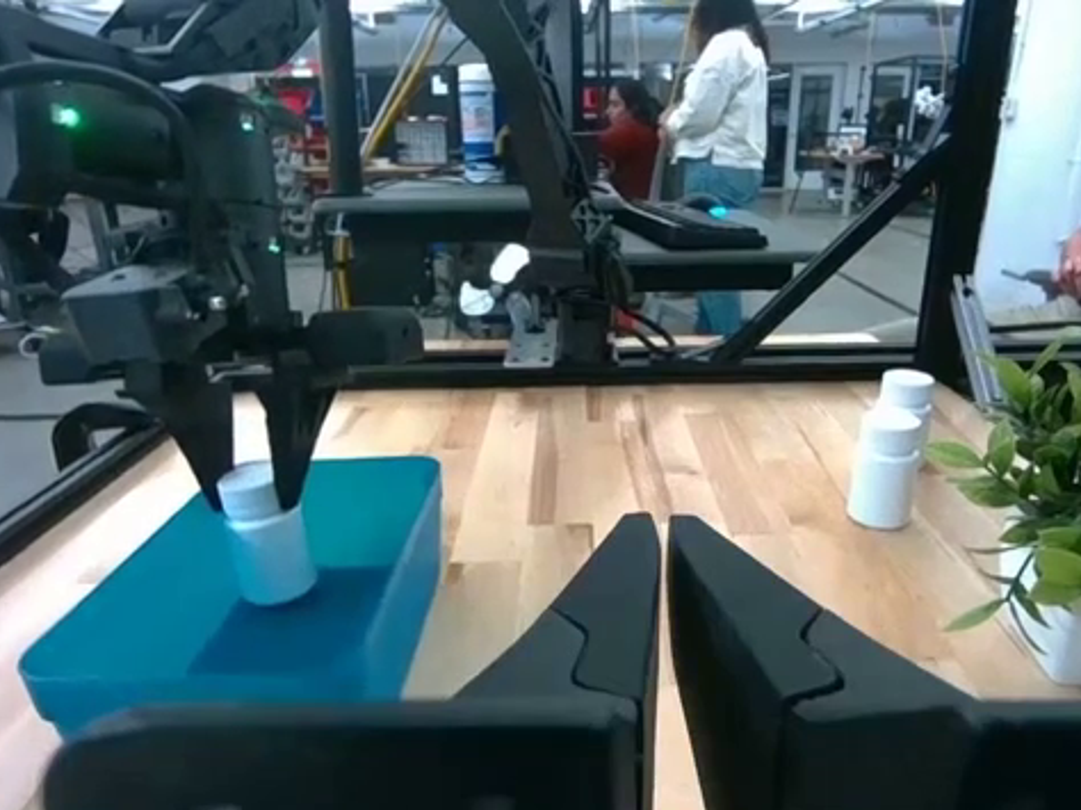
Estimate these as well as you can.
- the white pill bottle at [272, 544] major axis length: 0.08 m
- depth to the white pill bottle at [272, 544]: 0.39 m
